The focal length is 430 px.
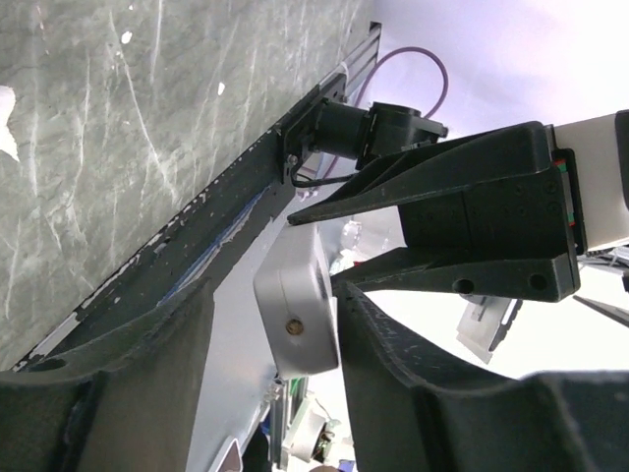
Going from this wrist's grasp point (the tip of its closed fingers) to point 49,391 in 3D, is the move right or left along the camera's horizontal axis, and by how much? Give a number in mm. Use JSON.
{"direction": "left", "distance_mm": 17}

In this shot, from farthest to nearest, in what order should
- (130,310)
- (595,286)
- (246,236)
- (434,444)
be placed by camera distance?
(595,286) → (246,236) → (130,310) → (434,444)

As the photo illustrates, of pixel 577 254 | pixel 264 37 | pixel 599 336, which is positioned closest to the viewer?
pixel 577 254

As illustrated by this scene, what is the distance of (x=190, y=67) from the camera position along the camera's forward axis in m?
0.28

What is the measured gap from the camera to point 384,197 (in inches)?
8.28

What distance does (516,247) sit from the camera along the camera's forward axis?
0.21 m

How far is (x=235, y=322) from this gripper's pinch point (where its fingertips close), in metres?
0.38

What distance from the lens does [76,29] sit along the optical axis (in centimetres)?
19.6

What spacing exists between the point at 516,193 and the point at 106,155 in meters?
0.22

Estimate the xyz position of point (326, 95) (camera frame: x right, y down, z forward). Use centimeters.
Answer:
(1.5, -17.7, 53.8)

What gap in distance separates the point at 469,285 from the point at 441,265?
0.054ft

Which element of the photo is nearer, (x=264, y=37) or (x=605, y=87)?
(x=264, y=37)

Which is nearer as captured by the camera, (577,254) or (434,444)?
(434,444)

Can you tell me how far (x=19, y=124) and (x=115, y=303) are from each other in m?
0.14

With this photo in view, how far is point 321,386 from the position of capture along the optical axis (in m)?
1.08

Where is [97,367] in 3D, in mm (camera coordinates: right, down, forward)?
(-38, 23, 72)

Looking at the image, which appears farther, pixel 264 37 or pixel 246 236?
pixel 246 236

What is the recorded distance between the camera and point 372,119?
19.70 inches

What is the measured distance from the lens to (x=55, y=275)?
228 mm

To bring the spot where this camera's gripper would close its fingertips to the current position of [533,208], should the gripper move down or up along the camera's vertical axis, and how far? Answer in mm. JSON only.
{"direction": "up", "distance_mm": 31}

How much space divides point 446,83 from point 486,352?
17.99 inches

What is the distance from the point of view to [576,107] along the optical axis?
67.4cm

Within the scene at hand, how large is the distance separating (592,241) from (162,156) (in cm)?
25.3

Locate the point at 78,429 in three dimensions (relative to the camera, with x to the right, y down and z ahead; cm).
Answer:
(-3.2, 2.6, 5.5)

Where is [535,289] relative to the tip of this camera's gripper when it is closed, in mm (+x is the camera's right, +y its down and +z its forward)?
(113, 6, 46)

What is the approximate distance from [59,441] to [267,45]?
14.91 inches

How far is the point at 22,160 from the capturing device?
0.622 ft
